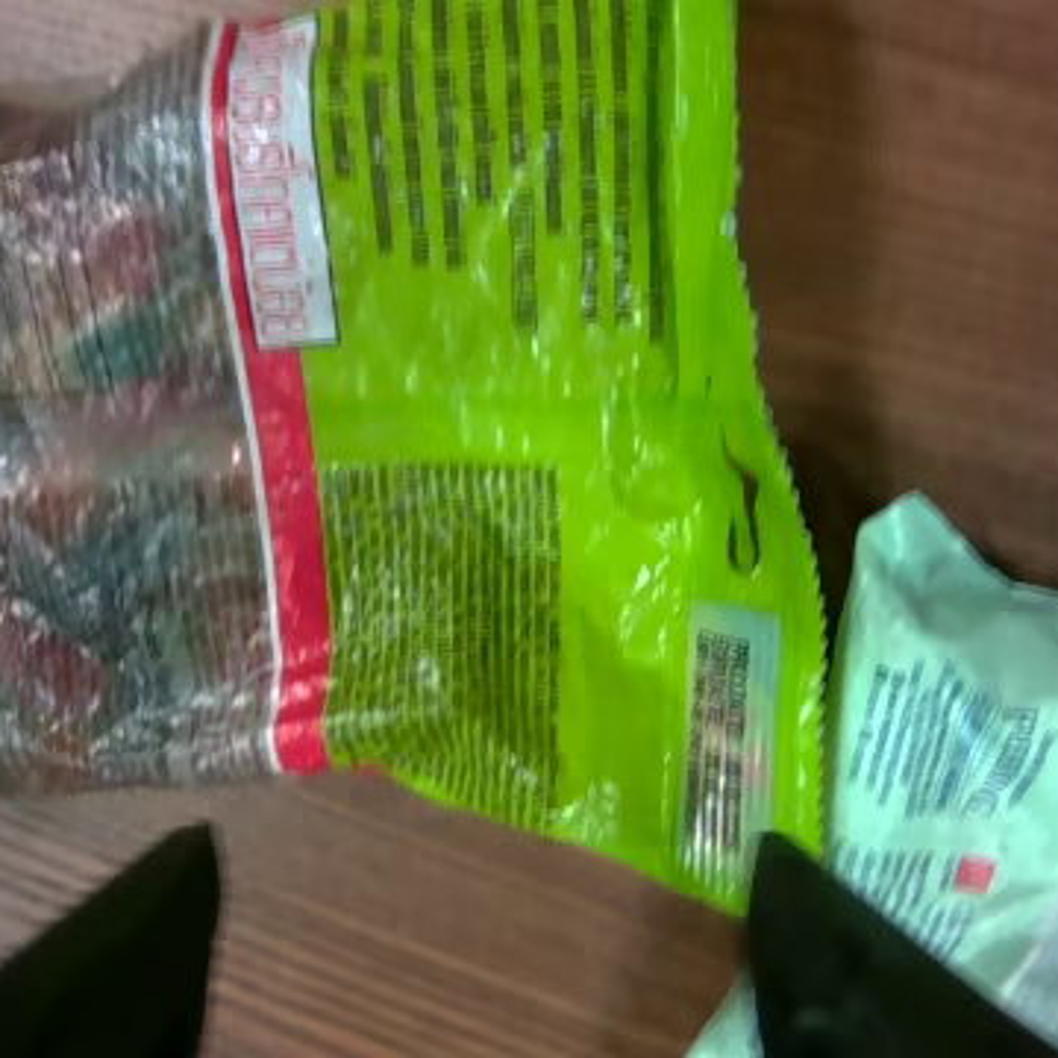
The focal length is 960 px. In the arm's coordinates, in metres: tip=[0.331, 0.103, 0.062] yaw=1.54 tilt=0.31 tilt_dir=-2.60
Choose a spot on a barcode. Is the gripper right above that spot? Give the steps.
Barcode: pixel (733, 721)
Going straight down, the gripper lands at: (543, 694)
Offset right in the picture ≈ 0.028 m
Offset up in the picture ≈ -0.001 m
Picture right, in the arm's axes = (cos(yaw), sin(yaw)) = (cos(1.54), sin(1.54)) = (0.031, 1.000)
Picture up, in the arm's axes = (-sin(yaw), cos(yaw)) = (-1.000, 0.031)
Move = offset right × picture right + offset up × picture up = 0.028 × (0.031, 1.000) + (-0.001) × (-1.000, 0.031) = (0.002, 0.028) m
Target = tip + move = (0.331, 0.103) + (0.002, 0.028) = (0.333, 0.131) m
Length of the move = √(0.002² + 0.028²) = 0.028 m
Lined up (within 0.02 m)? 0.028 ≥ 0.02, so no
